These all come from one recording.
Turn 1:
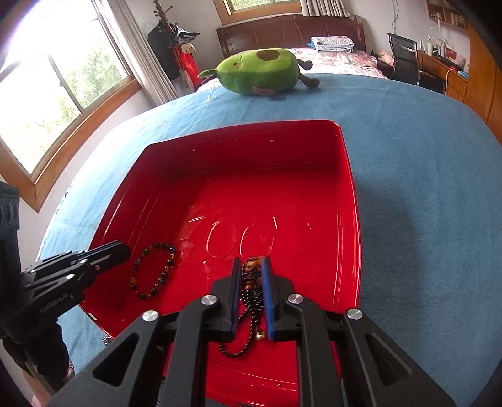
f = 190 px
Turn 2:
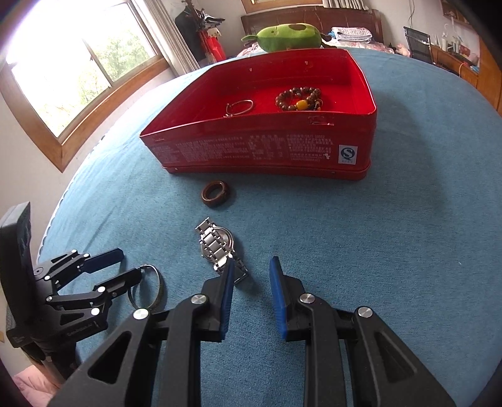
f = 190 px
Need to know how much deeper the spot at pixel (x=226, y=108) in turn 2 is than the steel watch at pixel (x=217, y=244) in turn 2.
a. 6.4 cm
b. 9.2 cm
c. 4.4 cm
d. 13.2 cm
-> d
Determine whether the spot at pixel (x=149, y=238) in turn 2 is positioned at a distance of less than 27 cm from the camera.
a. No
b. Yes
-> b
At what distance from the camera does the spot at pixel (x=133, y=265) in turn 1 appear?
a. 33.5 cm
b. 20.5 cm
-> b
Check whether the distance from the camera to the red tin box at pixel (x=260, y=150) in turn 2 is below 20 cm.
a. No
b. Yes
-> b
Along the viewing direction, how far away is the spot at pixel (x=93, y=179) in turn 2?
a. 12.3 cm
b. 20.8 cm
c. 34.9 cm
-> c
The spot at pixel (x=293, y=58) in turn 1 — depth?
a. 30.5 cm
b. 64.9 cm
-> a
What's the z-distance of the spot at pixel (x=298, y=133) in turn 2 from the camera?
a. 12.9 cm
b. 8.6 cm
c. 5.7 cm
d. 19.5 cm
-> a
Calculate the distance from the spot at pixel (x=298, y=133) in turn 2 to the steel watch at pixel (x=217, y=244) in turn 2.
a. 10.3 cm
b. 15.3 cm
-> a
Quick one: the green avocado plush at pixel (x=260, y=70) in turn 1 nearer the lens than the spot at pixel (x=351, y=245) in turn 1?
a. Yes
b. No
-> b
